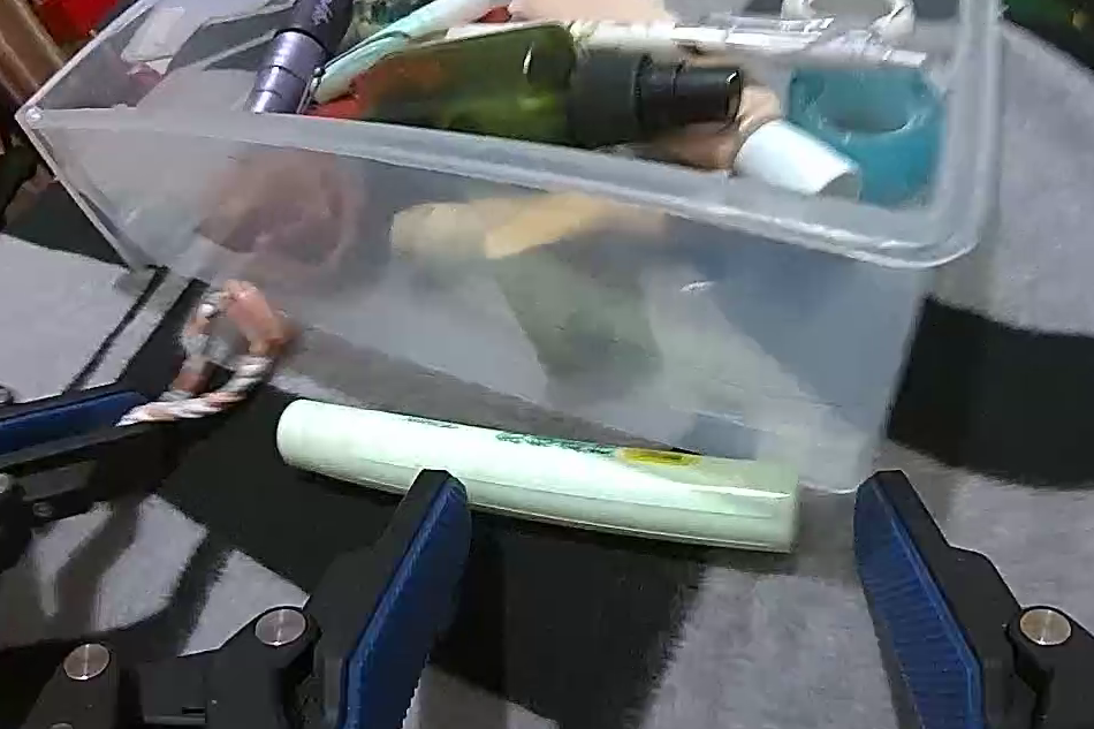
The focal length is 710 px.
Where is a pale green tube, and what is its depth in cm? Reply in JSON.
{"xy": [545, 466], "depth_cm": 12.1}
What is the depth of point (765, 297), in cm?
8.7
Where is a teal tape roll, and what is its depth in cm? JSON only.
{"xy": [861, 121], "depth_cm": 16.6}
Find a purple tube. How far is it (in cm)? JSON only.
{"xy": [309, 29], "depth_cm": 22.5}
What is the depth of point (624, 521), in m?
0.12
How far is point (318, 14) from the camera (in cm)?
22.8
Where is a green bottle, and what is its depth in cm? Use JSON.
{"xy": [487, 86], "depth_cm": 15.6}
